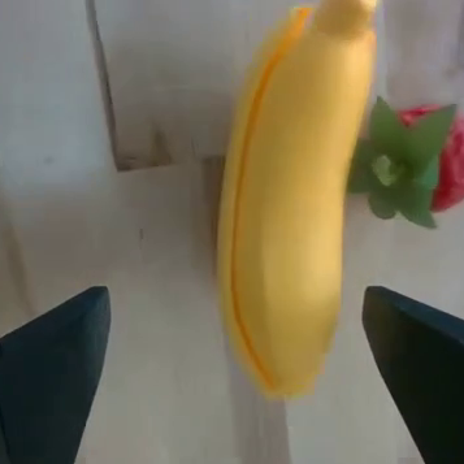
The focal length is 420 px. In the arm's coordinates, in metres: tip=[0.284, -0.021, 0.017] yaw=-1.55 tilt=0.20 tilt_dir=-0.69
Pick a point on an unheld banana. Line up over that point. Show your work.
Unheld banana: at (295, 207)
Spot straight below the gripper: (250, 307)
Offset right in the image ≈ 0.008 m
Offset up in the image ≈ 0.027 m
Image right, in the arm's axes = (cos(yaw), sin(yaw)) = (cos(-1.55), sin(-1.55)) = (0.021, -1.000)
Image up, in the arm's axes = (-sin(yaw), cos(yaw)) = (1.000, 0.021)
Move = offset right × image right + offset up × image up = 0.008 × (0.021, -1.000) + 0.027 × (1.000, 0.021) = (0.027, -0.007) m
Target = tip + move = (0.284, -0.021) + (0.027, -0.007) = (0.311, -0.028) m
Distance to move = √(0.027² + (-0.007)²) = 0.028 m
Lined up already (within 0.02 m)? 0.028 ≥ 0.02, so no
